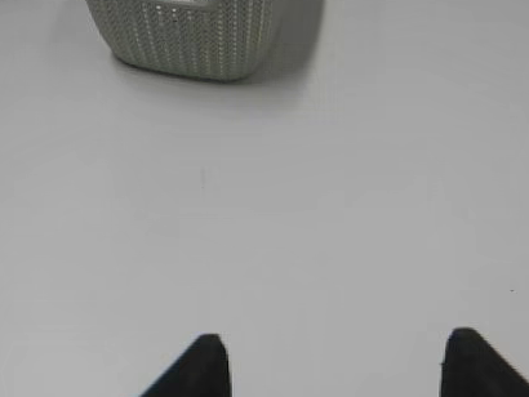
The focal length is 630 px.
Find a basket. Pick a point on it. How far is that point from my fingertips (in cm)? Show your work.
Where the fingertips would meet: at (341, 378), depth ≈ 12.1 cm
Basket: at (199, 18), depth ≈ 44.3 cm
Ahead = object depth - fingertip depth = 44.3 - 12.1 = 32.2 cm
Right of the fingertips ≈ -10.2 cm
Down from the fingertips ≈ -18.4 cm
Straight-line distance = √(ahead² + right² + down²) = √(32.2² + (-10.2)² + (-18.4)²) = 38.5 cm
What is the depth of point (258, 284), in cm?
39.1
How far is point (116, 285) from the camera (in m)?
0.379
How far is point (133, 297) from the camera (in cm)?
37.5
